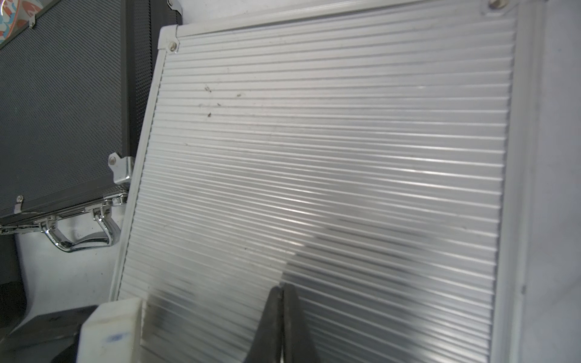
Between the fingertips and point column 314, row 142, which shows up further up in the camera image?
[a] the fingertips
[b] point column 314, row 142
[b]
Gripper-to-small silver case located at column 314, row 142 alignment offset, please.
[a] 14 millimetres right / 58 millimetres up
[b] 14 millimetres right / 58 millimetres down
[a]
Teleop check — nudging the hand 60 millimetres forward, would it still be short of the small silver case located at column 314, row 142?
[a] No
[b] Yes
[a]
